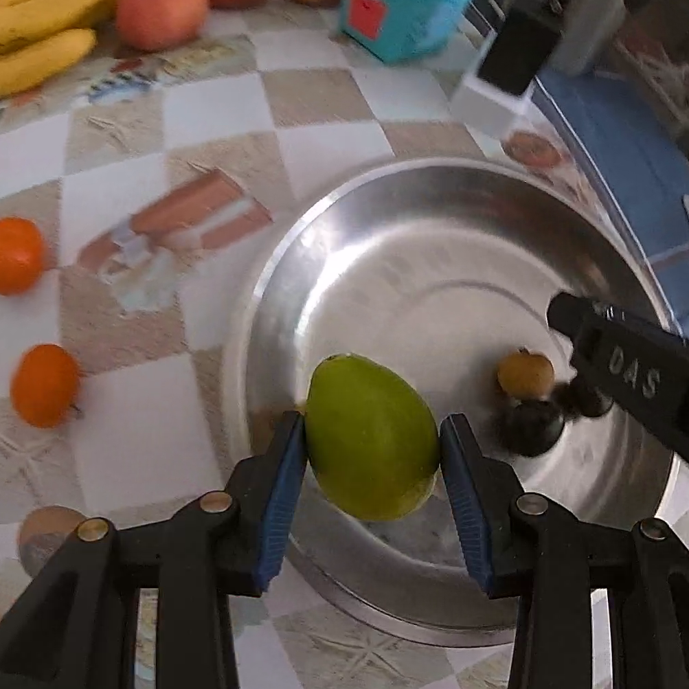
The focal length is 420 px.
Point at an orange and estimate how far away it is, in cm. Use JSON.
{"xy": [46, 378], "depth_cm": 13.0}
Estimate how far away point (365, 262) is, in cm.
20.8
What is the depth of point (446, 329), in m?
0.208
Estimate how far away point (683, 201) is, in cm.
31.2
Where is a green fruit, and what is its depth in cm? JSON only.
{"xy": [370, 431], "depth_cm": 10.5}
